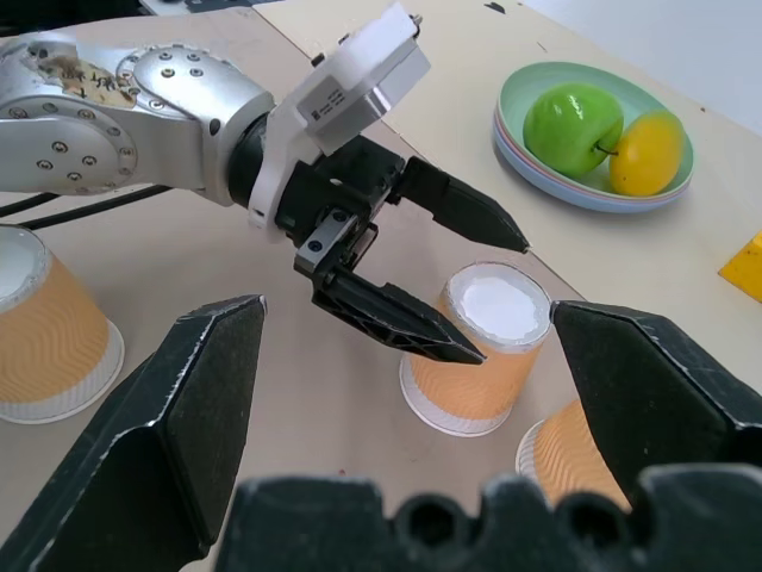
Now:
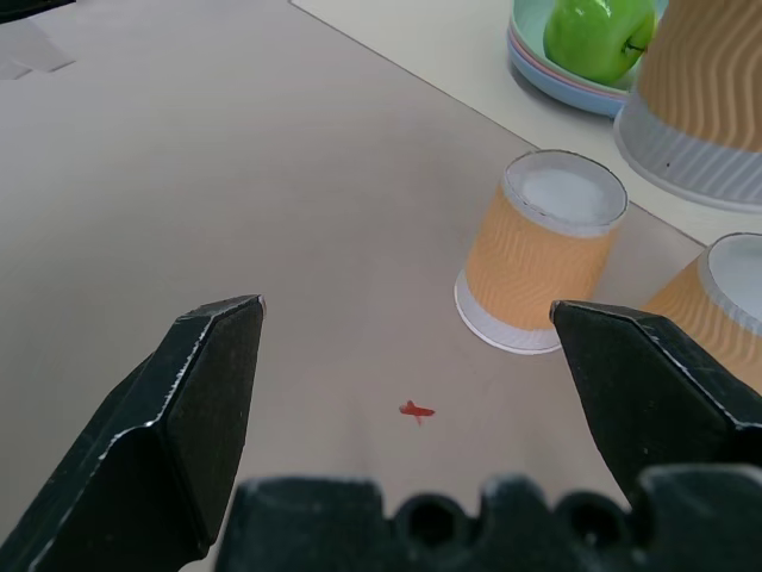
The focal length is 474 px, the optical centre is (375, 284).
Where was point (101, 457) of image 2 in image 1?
on the gripper
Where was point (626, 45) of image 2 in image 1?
[595, 147]
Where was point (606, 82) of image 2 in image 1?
[575, 178]
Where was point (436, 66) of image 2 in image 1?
[424, 132]
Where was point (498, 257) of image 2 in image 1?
hidden
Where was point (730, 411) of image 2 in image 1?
on the gripper
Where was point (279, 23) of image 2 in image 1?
[283, 67]
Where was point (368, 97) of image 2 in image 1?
hidden
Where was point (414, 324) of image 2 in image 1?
[360, 393]
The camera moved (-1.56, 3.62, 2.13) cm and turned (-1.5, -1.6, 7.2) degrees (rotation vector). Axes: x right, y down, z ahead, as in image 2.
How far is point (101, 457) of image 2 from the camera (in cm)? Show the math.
Same point in image 1: it moves with the camera, so can't triangulate
Depth ≈ 5.4 cm
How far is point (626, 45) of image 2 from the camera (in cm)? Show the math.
Same point in image 1: (595, 147)
Lens distortion: small
Without the rotation = (595, 147) rotated by (1.5, 1.6, -7.2) degrees = (593, 104)
Shift in y = 104 − 45 = 59 px
Pixels from centre = 104 − 284 = -180 px
Depth = (focal length × move down − pixels from centre × move ahead) / shift = (474 × 3.62 − (-180) × 2.13) / 59 = (1715.88 − (-383.4)) / 59 = 2099.28 / 59 = 35.6 cm
